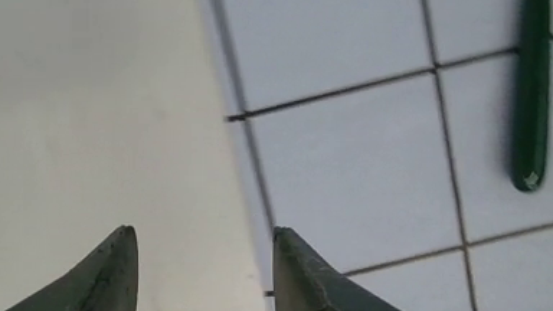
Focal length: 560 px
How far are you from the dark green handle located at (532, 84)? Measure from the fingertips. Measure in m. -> 0.168 m
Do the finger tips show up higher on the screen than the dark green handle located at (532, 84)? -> no
